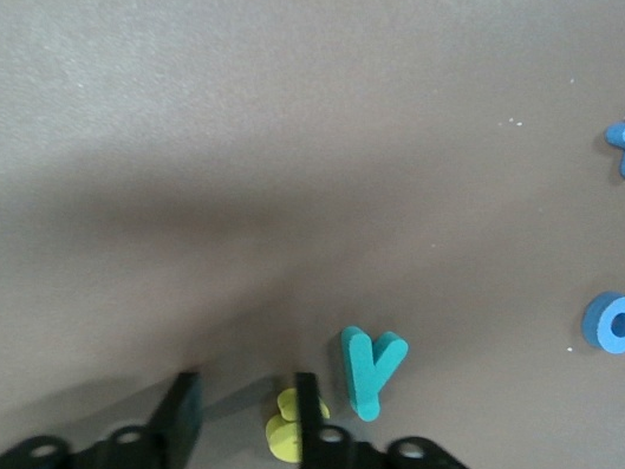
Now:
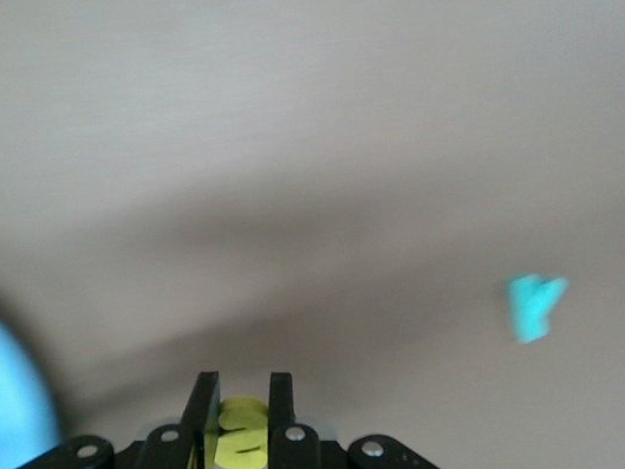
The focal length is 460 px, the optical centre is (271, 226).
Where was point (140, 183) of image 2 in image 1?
out of view
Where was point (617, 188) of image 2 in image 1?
[497, 140]
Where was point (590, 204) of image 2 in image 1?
[463, 164]
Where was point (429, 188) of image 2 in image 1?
[227, 144]
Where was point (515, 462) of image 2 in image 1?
out of view
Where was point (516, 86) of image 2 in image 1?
out of view
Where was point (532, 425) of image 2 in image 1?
out of view
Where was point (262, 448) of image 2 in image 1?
moved
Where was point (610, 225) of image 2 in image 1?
[490, 191]
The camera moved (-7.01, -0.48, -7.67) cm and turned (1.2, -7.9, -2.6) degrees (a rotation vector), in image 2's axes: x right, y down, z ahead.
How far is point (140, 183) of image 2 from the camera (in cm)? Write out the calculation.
Match in image 1: out of view, so can't triangulate
Estimated depth ≈ 21.1 cm
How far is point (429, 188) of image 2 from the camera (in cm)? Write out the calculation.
Match in image 1: (227, 144)
Lens distortion: small
Without the rotation = (227, 144) rotated by (-1.2, 7.9, 2.6) degrees = (294, 154)
Parallax in x = 294 - 429 = -135 px
Pixels from centre = 294 - 271 = 23 px
Depth = (focal length × move right - pixels from centre × move ahead) / parallax = (460 × (-7.01) - 23 × (-7.67)) / (-135) = (-3224.6 - (-176.41)) / (-135) = -3048.19 / (-135) = 22.6 cm
